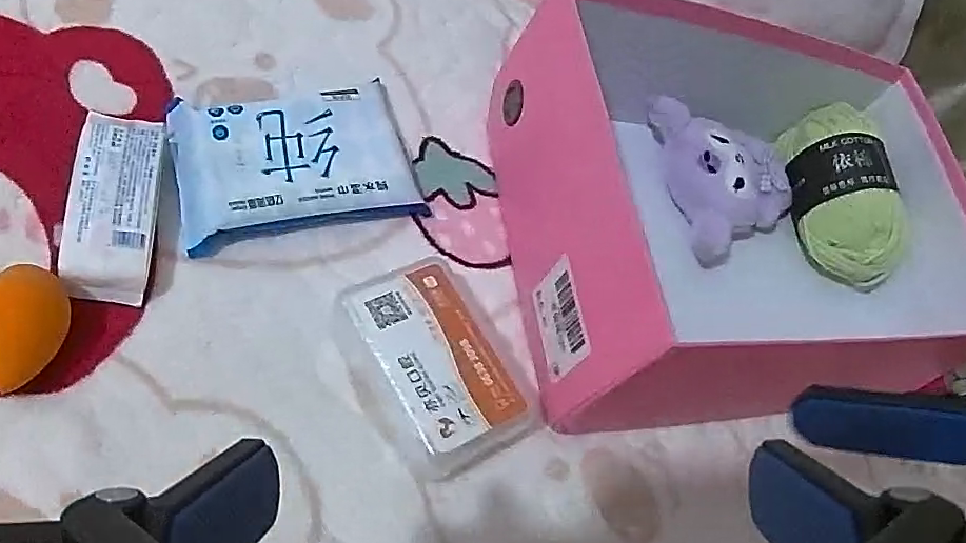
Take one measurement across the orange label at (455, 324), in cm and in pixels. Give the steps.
Real span ≈ 8.0 cm
Edge pixels: (423, 266), (510, 420)
Apparent span = sqrt((510 - 423)^2 + (420 - 266)^2) = 177 px
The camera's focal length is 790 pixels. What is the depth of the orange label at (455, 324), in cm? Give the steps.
Distance from the camera = focal length * real span / apparent span = 790 * 8.0 / 177 = 35.7 cm
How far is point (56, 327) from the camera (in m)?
0.283
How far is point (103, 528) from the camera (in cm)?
8.1
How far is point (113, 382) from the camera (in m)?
0.298
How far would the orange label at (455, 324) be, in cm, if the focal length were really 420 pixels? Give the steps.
Distance from the camera = focal length * real span / apparent span = 420 * 8.0 / 177 = 19.0 cm
